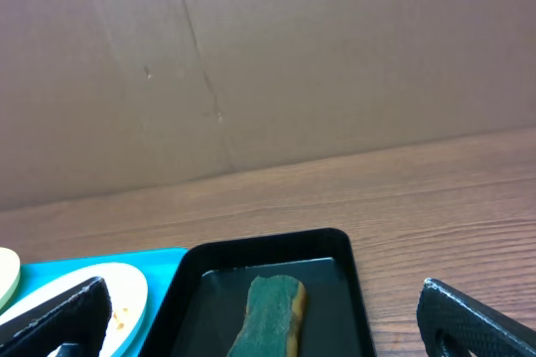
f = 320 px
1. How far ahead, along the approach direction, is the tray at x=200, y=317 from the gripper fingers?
16.7cm
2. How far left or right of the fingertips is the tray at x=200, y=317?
6.5cm to the left
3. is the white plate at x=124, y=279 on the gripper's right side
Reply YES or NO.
NO
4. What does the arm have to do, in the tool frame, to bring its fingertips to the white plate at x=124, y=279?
16.7cm to the left, then 20.0cm down, then 22.6cm forward
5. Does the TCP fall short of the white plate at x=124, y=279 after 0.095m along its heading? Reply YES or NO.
YES
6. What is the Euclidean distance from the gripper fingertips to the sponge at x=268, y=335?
19.2cm
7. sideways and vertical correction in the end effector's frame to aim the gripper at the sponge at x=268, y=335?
0.4cm to the right, then 15.5cm down
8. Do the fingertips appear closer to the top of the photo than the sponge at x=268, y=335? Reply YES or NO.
YES
